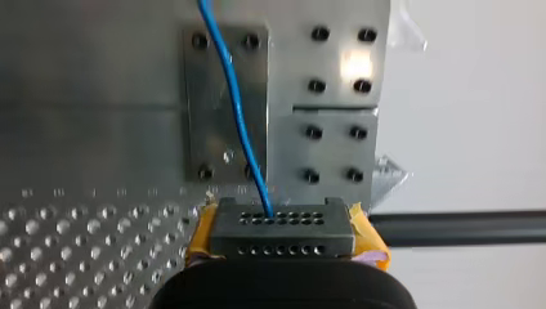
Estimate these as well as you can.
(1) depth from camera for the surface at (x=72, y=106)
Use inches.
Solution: Roughly 9.4 in
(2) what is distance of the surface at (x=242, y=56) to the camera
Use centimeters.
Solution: Roughly 23.3 cm
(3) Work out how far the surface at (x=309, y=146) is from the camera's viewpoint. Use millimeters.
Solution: Roughly 261 mm
